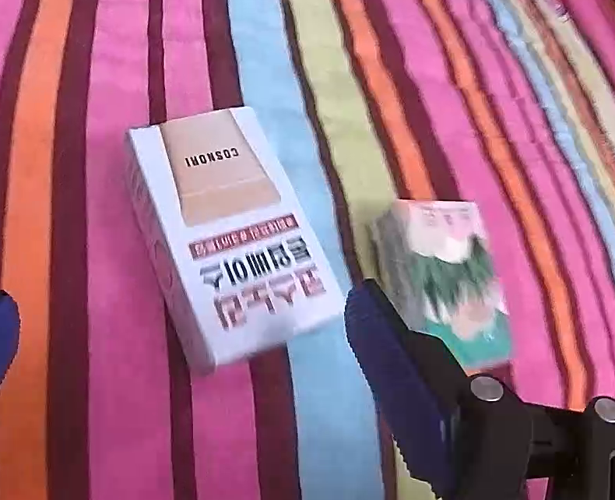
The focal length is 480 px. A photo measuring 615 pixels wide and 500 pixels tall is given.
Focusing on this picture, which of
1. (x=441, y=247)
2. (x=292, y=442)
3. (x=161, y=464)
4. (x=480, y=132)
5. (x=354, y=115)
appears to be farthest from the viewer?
(x=480, y=132)

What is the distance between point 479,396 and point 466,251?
0.119 meters

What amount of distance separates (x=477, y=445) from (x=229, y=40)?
8.14 inches

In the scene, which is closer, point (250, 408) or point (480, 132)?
point (250, 408)

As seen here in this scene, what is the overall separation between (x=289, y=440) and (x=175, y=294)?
0.065m

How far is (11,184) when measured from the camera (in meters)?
0.143

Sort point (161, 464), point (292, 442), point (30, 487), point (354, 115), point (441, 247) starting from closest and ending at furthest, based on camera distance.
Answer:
point (30, 487) → point (161, 464) → point (292, 442) → point (441, 247) → point (354, 115)

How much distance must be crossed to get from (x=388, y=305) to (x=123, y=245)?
95 millimetres

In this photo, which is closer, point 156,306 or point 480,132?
point 156,306

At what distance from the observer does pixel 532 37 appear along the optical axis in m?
0.396

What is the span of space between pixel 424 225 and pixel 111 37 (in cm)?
15.8

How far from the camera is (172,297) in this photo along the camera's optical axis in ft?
0.469

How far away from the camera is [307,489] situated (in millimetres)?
152

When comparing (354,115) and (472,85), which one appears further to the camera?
(472,85)

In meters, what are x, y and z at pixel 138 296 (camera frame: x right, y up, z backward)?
(-0.055, -0.016, -0.151)

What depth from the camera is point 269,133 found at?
202 millimetres

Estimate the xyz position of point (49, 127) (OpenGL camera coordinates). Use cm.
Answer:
(-9.7, 4.5, -15.7)

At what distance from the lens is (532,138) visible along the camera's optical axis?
1.004 ft

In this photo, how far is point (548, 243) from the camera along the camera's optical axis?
0.264m

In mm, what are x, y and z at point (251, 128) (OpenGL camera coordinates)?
(-18, 41, -157)

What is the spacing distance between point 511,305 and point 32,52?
0.256 metres

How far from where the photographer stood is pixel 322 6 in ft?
0.856

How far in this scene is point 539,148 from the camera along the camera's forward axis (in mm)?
305
